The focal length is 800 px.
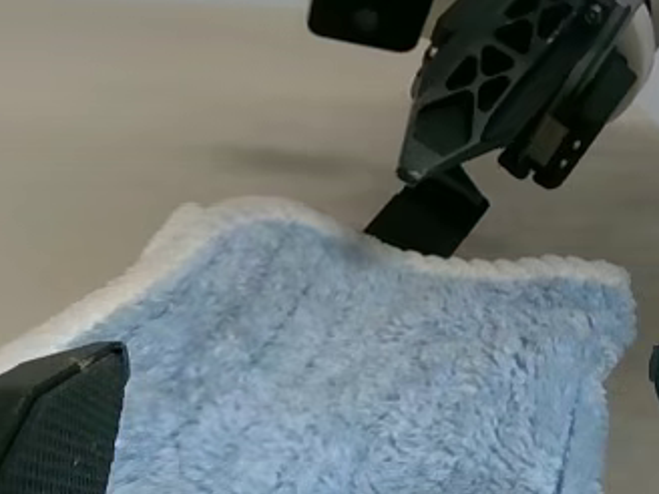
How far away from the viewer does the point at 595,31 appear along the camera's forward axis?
0.23 metres

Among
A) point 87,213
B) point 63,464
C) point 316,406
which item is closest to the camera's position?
point 63,464

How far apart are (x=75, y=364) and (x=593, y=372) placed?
0.541ft

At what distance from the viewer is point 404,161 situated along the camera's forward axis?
0.22 metres

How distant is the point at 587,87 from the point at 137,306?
0.14m

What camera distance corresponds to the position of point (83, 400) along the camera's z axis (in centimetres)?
8.6

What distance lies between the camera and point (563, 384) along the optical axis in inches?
8.22

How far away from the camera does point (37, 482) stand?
0.07 meters

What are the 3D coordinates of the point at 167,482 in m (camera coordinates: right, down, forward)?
(-0.035, 0.050, 0.164)

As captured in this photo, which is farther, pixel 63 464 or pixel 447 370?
pixel 447 370

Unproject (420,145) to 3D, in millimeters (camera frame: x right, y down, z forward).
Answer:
(24, -27, 216)

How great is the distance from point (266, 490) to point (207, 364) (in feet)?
0.16

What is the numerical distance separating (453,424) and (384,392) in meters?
0.02

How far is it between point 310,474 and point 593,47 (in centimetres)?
14.7

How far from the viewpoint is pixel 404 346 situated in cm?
22.1

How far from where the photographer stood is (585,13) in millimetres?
233

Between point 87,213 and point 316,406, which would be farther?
point 87,213

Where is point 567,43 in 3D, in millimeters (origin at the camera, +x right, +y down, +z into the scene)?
(67, -58, 230)

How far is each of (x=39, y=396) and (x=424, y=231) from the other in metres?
0.21

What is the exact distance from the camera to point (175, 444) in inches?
6.93

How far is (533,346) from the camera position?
22.1 cm

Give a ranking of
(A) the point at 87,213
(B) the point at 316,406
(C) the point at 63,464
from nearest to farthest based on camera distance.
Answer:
(C) the point at 63,464 < (B) the point at 316,406 < (A) the point at 87,213
